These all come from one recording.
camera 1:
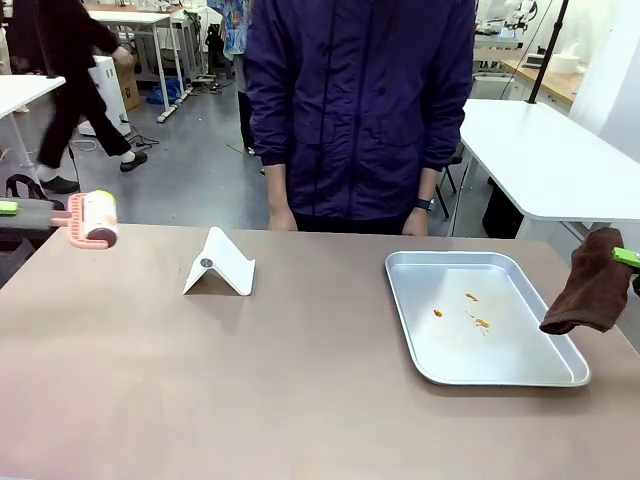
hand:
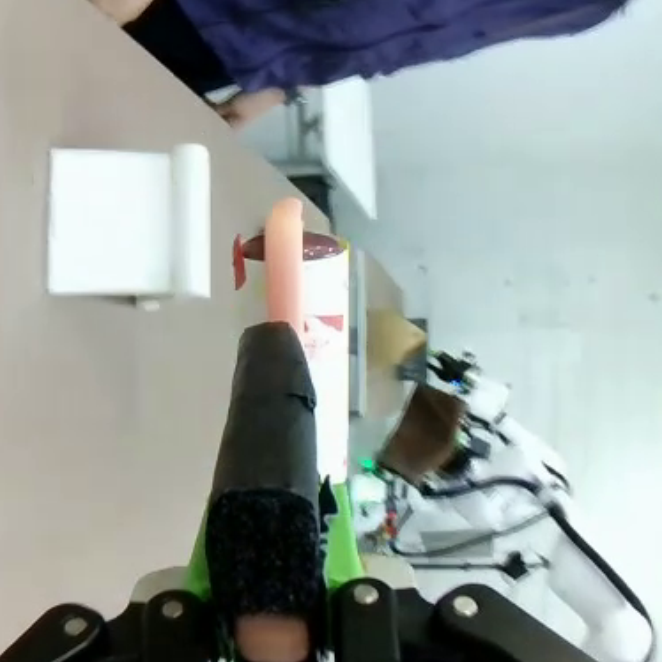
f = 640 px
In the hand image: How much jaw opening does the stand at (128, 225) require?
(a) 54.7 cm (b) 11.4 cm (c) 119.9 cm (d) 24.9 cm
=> (b)
